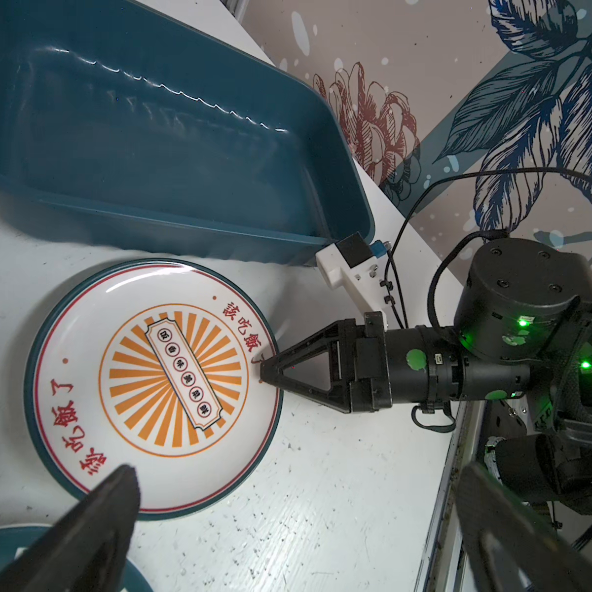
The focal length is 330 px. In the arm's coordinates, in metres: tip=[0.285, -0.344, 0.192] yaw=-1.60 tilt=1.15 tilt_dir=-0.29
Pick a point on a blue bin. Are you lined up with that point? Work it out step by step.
Blue bin: at (126, 124)
Spot straight below the gripper: (161, 514)
Offset right in the picture ≈ -0.104 m
Offset up in the picture ≈ 0.311 m
Picture right, in the arm's axes = (cos(yaw), sin(yaw)) = (cos(-1.60), sin(-1.60)) = (-0.029, -1.000)
Picture up, in the arm's axes = (-sin(yaw), cos(yaw)) = (1.000, -0.029)
Move = offset right × picture right + offset up × picture up = -0.104 × (-0.029, -1.000) + 0.311 × (1.000, -0.029) = (0.314, 0.095) m
Goal = tip + move = (0.285, -0.344) + (0.314, 0.095) = (0.599, -0.249) m
Distance to move = √(0.314² + 0.095²) = 0.328 m
Lined up (within 0.02 m)? 0.328 ≥ 0.02, so no
